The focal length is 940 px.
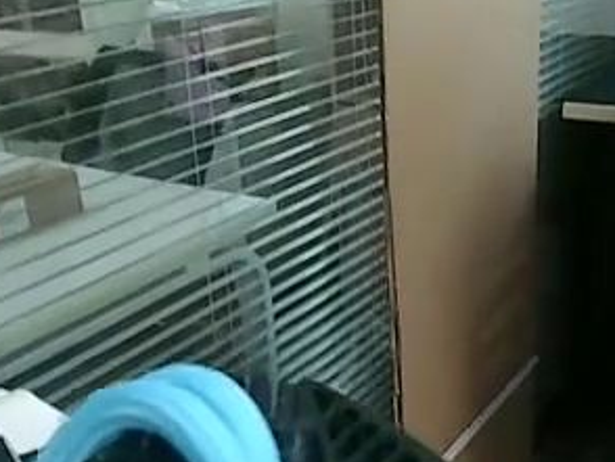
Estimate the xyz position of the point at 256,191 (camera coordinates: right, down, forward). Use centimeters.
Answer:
(-5.7, -4.4, 104.8)

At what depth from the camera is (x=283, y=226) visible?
109.4 cm

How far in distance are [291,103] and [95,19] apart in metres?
0.281

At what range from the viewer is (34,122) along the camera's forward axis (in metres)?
0.823

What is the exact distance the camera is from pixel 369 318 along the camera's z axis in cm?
124.5

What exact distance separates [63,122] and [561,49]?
0.979 metres

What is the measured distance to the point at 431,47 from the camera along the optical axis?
3.941ft

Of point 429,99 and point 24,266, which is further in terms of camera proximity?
point 429,99

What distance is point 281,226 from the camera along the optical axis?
3.578 feet

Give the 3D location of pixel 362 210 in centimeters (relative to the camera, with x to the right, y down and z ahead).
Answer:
(7.1, -2.7, 121.2)

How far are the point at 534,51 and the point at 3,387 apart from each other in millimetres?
952

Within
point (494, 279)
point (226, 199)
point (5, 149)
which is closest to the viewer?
point (5, 149)

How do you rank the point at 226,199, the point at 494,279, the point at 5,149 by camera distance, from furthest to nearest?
the point at 494,279, the point at 226,199, the point at 5,149

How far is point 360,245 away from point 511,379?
1.645ft

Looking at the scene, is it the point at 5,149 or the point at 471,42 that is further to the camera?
the point at 471,42

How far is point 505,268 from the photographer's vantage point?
1.481 metres

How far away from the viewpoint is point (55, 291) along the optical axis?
863mm

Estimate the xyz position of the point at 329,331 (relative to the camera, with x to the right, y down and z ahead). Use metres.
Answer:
(0.028, 0.127, 1.186)

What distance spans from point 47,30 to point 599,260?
48.61 inches

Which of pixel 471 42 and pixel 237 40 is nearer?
pixel 237 40

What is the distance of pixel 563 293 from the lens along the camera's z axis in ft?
5.532

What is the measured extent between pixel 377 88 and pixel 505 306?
0.494m

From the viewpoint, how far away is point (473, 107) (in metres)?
1.313
